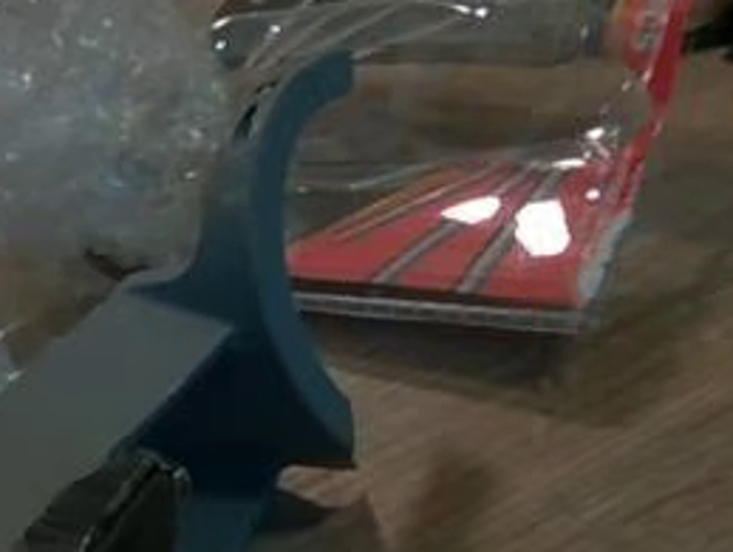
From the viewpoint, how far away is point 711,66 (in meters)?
0.290

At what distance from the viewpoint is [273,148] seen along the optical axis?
0.175 meters

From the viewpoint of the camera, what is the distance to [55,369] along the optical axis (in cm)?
16.5

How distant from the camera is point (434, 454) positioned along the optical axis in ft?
0.651

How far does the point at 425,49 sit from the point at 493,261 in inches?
2.46

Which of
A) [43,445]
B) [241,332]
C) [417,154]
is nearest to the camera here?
[43,445]

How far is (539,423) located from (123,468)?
11.3 centimetres

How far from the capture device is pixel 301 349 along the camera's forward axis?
0.173 m

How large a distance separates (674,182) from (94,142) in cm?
12.5

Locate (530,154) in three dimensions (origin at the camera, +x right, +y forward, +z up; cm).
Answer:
(3.3, 23.2, 2.4)

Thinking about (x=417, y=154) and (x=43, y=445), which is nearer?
(x=43, y=445)

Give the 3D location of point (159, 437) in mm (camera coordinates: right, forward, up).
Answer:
(-33, 184, -26)

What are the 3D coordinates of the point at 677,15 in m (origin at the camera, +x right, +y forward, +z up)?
(0.064, 0.237, 0.054)

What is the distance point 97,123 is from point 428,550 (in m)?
0.097

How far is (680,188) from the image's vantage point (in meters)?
0.249

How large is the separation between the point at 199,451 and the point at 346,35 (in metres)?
0.121

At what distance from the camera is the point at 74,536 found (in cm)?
8.7

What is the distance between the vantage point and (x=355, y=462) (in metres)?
0.181

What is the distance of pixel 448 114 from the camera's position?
0.798 feet

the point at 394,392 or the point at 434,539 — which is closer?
the point at 434,539

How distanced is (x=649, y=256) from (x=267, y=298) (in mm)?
95

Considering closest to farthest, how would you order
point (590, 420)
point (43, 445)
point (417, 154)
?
point (43, 445), point (590, 420), point (417, 154)

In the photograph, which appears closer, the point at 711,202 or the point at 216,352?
the point at 216,352
